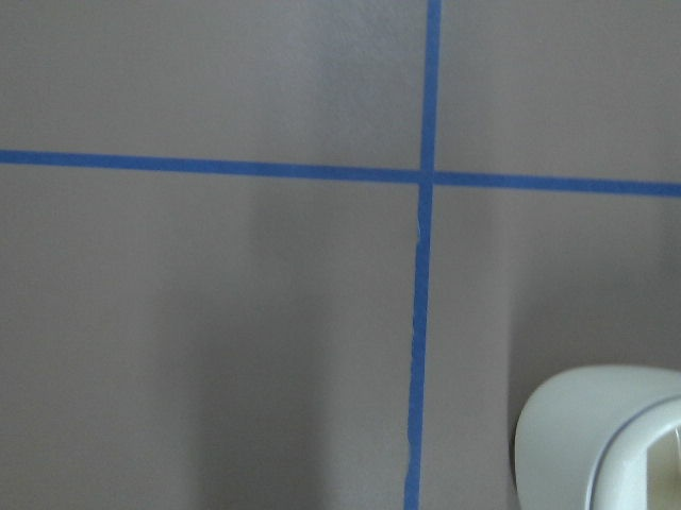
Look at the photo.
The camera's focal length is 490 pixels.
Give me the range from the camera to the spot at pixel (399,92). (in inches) 14.0
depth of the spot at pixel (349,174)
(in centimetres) 35.3
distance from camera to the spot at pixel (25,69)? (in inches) 14.4
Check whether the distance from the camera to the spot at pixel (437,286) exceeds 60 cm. No.
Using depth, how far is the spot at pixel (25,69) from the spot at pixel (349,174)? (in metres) 0.256
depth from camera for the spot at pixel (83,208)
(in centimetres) 35.7
